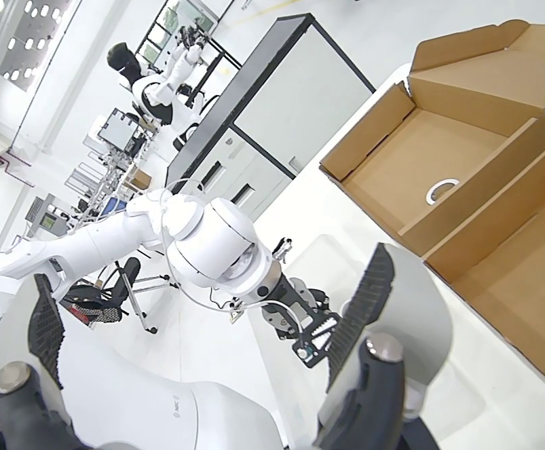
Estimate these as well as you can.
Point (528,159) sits 0.46 meters from the camera.
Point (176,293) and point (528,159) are 3.22 meters apart.
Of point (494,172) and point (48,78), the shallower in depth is point (494,172).
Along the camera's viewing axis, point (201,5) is 5.19 meters out.
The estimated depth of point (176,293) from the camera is 3.26 meters.
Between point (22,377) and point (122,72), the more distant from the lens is point (122,72).
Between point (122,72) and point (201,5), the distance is 4.12 meters.
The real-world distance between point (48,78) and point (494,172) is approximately 6.62 meters.
